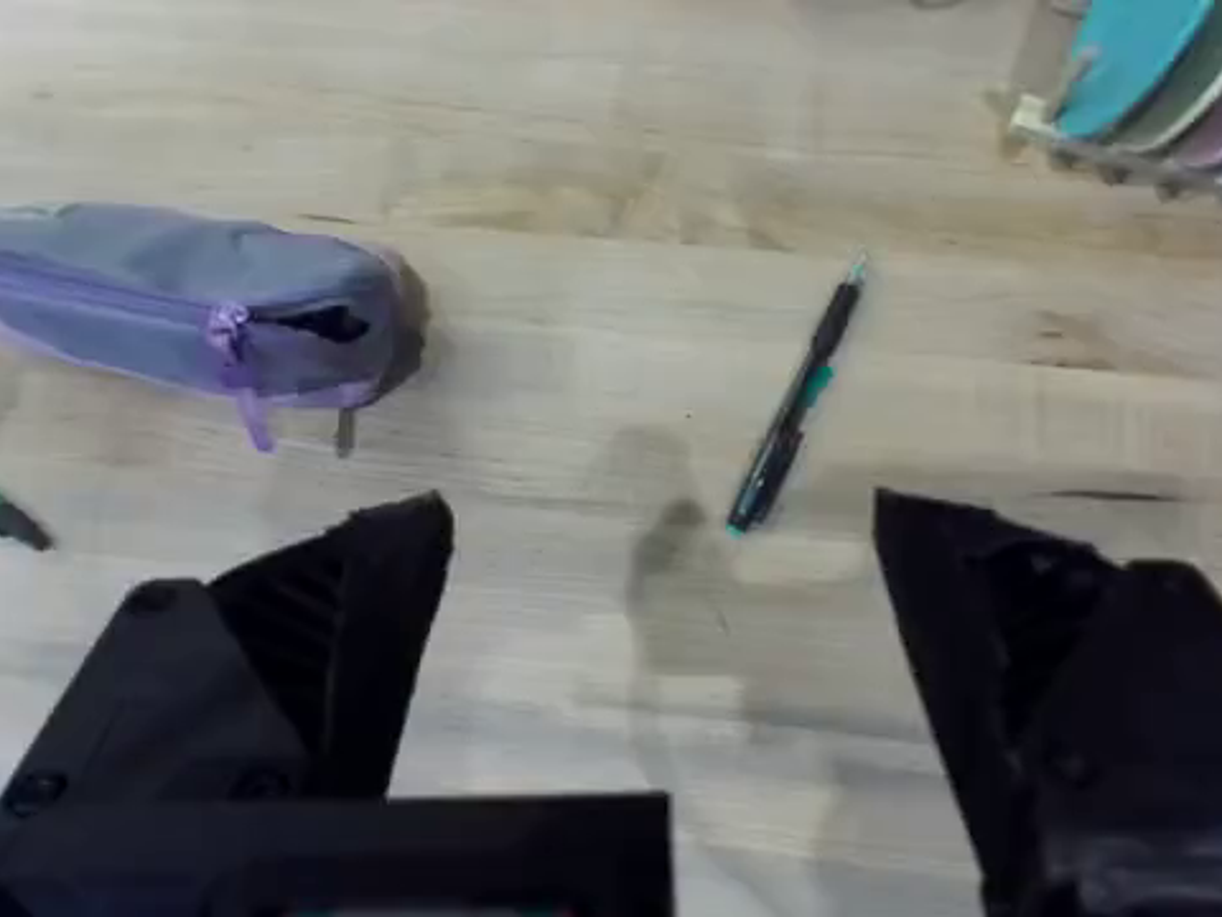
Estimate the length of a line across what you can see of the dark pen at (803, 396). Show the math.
Real size ≈ 14.0 cm
Edges: (738, 532), (865, 271)
Size in the image = √((865 − 738)² + (532 − 271)²) = 290 px
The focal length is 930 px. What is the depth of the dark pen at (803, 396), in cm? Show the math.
Depth = focal length × real size / size in the image = 930 × 14.0 / 290 = 44.9 cm
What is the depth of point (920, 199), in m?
0.451
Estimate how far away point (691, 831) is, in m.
0.431
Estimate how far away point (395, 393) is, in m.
0.465
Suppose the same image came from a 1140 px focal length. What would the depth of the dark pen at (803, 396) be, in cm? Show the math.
Depth = focal length × real size / size in the image = 1140 × 14.0 / 290 = 55.0 cm
